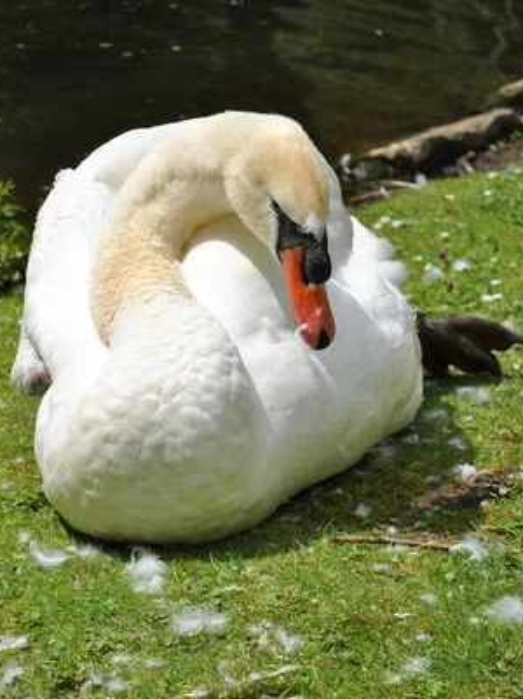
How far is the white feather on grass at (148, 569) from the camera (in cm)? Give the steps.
Edges: (145, 550), (145, 593)
Real span ~ 15.4 cm
Span in pixels = 593 - 550 = 43 px
Focal length ~ 1290 px
Distance from the camera = focal length * real span / span in pixels = 1290 * 15.4 / 43 = 462.0 cm
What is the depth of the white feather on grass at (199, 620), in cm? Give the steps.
Edges: (171, 622), (228, 622)
Real span ~ 18.6 cm
Span in pixels = 228 - 171 = 57 px
Distance from the camera = focal length * real span / span in pixels = 1290 * 18.6 / 57 = 420.9 cm
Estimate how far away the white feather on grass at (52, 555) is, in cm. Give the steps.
Edges: (28, 544), (71, 558)
Real span ~ 16.8 cm
Span in pixels = sqrt((71 - 28)**2 + (558 - 544)**2) = 45 px
Distance from the camera = focal length * real span / span in pixels = 1290 * 16.8 / 45 = 481.6 cm
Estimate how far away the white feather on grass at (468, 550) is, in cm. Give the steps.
Edges: (454, 543), (488, 555)
Real span ~ 12.5 cm
Span in pixels = sqrt((488 - 454)**2 + (555 - 543)**2) = 36 px
Distance from the camera = focal length * real span / span in pixels = 1290 * 12.5 / 36 = 447.9 cm
